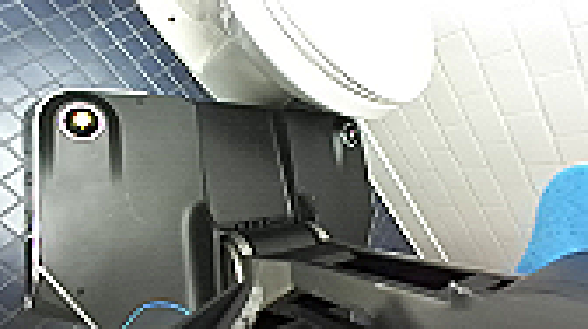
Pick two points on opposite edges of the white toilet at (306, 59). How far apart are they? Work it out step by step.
Actual span ≈ 59.4 cm
Opposite edges: (180, 59), (432, 59)
Apparent span = 432 - 180 = 252 px
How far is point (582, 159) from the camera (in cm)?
68.9
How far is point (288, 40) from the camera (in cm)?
47.9
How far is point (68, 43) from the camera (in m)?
0.695
